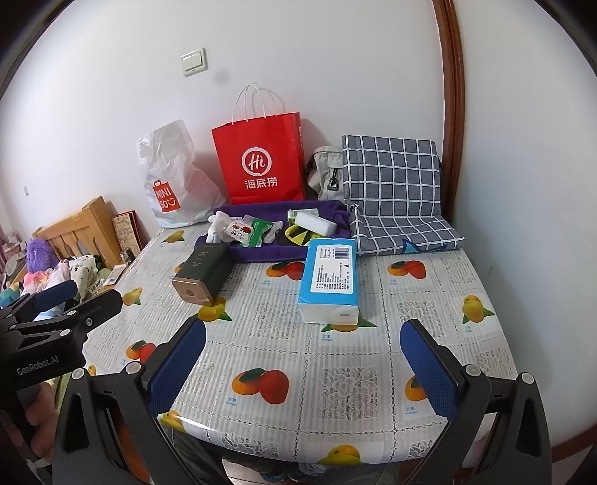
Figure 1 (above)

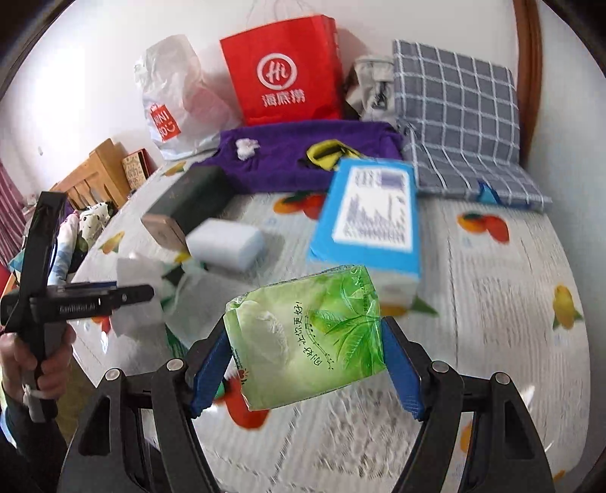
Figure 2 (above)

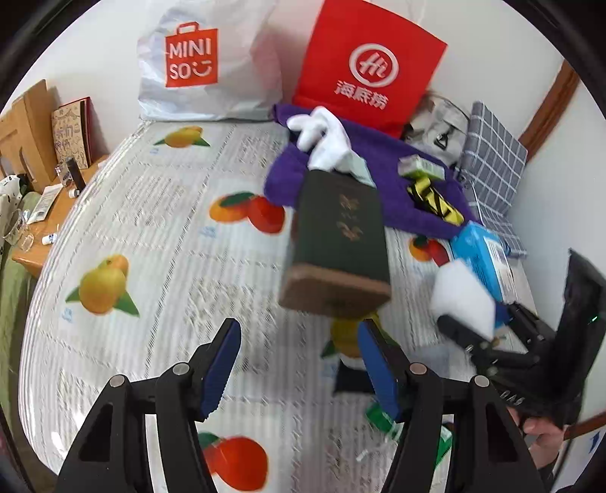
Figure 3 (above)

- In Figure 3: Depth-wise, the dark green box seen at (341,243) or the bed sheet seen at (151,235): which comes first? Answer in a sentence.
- The nearer to the camera, of the dark green box seen at (341,243) and the bed sheet seen at (151,235), is the dark green box.
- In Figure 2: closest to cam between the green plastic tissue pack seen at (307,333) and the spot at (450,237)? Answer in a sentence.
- Between the green plastic tissue pack seen at (307,333) and the spot at (450,237), the one more in the foreground is the green plastic tissue pack seen at (307,333).
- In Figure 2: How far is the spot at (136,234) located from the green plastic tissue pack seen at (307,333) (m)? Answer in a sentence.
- The 3D distance between the spot at (136,234) and the green plastic tissue pack seen at (307,333) comes to 0.409 metres.
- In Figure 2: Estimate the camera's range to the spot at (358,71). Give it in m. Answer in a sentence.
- The camera is separated from the spot at (358,71) by 0.352 metres.
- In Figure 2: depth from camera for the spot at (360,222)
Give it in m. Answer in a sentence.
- The spot at (360,222) appears at a camera distance of 0.192 metres.
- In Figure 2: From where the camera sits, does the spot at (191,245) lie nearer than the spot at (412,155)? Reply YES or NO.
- YES
